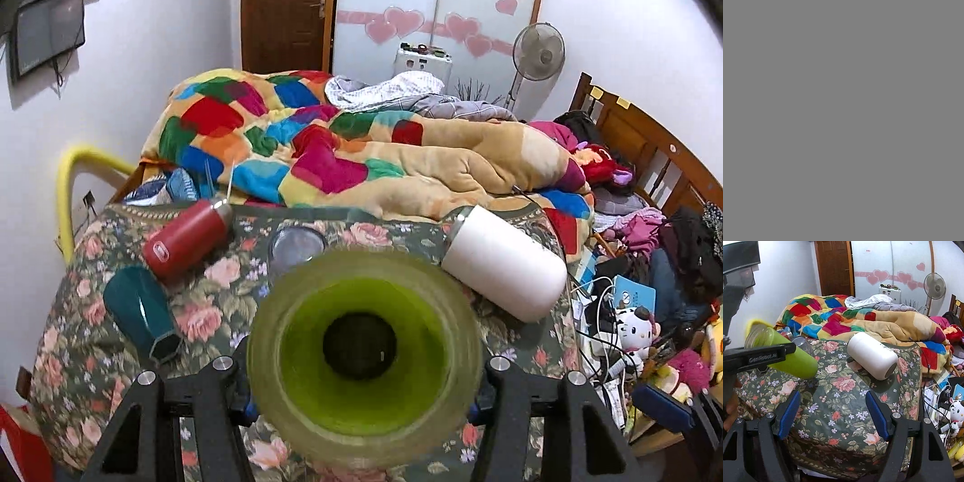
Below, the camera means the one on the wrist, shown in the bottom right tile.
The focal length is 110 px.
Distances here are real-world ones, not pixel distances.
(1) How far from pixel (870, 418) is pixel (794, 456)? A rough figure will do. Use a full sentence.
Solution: The vector from pixel (794, 456) to pixel (870, 418) has a length of 308 mm.
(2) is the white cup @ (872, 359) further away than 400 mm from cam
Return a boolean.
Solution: false
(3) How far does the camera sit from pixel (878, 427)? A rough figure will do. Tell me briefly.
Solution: The camera sees pixel (878, 427) at a depth of 78 mm.
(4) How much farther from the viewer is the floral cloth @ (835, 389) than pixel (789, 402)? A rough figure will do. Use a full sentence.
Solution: The camera's distance to the floral cloth @ (835, 389) is greater than its distance to pixel (789, 402) by 201 mm.
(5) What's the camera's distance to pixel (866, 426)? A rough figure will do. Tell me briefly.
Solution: The depth of pixel (866, 426) is 218 mm.
